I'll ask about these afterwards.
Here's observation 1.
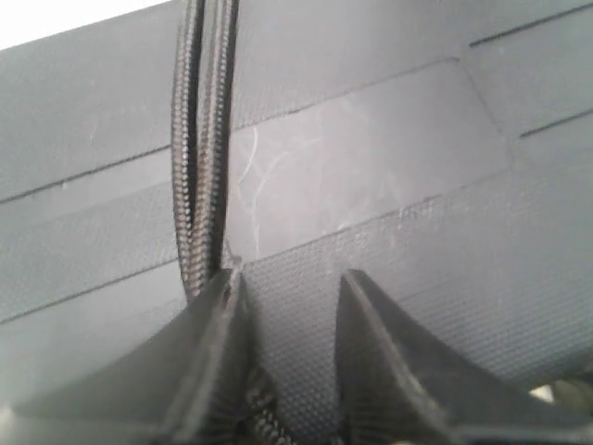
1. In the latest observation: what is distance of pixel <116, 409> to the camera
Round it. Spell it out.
Two inches
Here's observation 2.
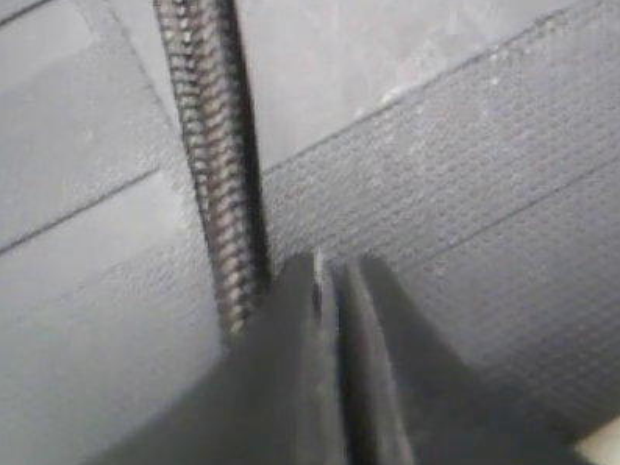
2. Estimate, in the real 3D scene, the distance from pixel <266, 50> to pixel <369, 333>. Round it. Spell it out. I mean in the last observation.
Three inches
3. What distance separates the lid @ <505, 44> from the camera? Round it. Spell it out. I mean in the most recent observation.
Five inches
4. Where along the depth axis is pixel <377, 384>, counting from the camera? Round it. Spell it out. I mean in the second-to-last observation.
Three inches
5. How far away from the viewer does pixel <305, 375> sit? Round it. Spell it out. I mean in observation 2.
Three inches
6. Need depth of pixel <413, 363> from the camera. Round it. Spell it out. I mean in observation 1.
Three inches
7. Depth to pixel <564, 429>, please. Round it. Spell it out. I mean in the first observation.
Two inches
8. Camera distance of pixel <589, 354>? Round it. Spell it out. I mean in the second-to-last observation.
Four inches
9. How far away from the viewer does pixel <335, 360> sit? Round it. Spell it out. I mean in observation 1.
Five inches
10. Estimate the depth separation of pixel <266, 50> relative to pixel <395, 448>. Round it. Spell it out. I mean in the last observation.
Three inches
